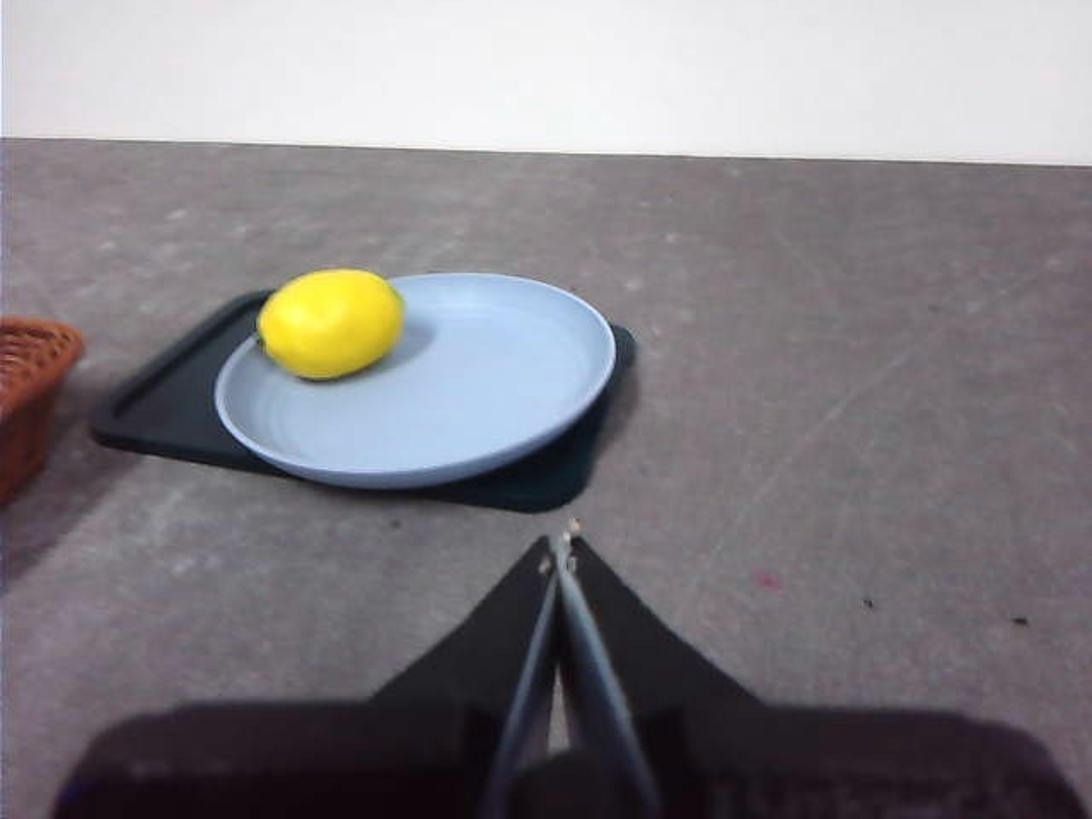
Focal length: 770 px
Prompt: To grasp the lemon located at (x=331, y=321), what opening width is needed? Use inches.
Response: Maybe 2.9 inches.

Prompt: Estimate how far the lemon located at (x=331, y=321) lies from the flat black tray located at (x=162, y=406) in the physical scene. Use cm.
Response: It comes to 11.1 centimetres.

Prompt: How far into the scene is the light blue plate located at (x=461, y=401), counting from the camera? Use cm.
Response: Its depth is about 40.0 centimetres.

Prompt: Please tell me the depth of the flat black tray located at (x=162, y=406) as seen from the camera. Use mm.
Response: Roughly 417 millimetres.

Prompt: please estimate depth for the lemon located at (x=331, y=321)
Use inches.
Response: The depth is 15.4 inches.

